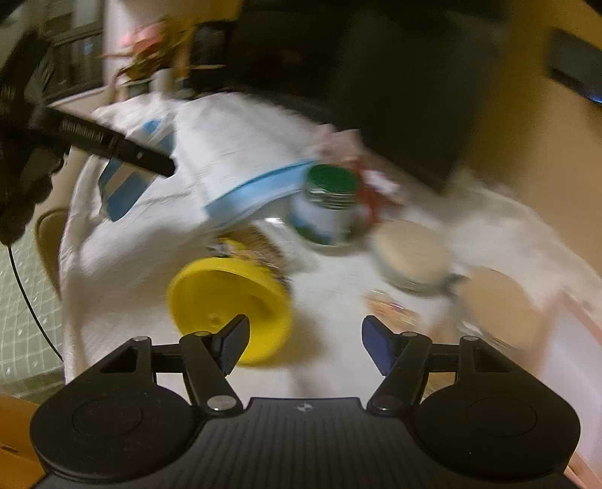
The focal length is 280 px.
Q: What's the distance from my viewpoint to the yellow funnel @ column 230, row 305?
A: Estimated at 21.2 centimetres.
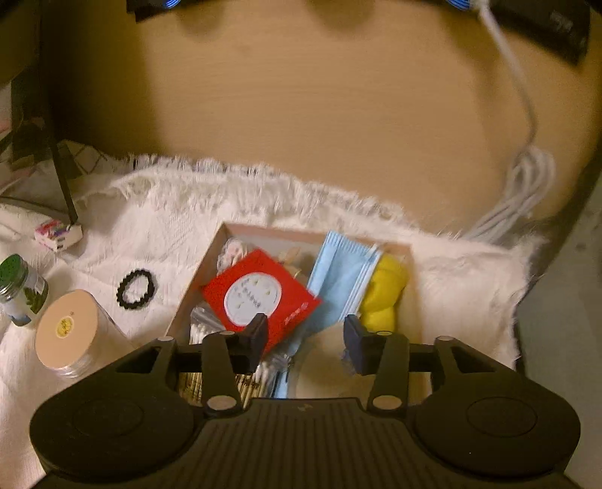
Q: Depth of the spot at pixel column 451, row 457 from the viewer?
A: About 3.8 centimetres.
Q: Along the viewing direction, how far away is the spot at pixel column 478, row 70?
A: 17.3 centimetres from the camera.
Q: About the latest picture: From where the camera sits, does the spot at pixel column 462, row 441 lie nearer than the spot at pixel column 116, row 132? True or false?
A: true
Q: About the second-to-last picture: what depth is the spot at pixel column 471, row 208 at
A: It's about 32.3 centimetres away.
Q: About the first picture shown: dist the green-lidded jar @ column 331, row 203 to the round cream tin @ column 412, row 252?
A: 10.6 centimetres or so.
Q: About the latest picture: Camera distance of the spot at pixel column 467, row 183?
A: Estimated at 25.7 centimetres.
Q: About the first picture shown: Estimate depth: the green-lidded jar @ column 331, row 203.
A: It's about 28.2 centimetres away.
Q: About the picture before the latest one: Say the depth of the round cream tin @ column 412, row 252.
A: Approximately 29.8 centimetres.
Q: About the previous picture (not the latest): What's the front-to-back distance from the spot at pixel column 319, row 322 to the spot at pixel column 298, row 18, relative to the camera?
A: The spot at pixel column 298, row 18 is farther by 11.9 centimetres.
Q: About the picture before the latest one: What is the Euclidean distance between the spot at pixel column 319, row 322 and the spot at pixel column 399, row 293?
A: Around 10.1 centimetres, point to point.
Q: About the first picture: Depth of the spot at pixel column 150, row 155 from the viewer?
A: Roughly 18.1 centimetres from the viewpoint.
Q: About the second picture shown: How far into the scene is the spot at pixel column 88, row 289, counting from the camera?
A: It's roughly 28.0 centimetres from the lens.
